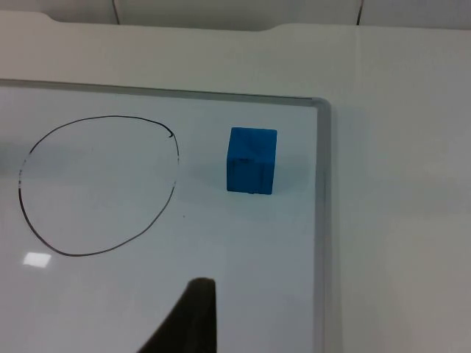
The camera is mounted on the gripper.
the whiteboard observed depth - 0.478 m
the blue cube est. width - 0.048 m
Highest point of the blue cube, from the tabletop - 0.055 m
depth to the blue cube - 0.451 m
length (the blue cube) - 0.068 m
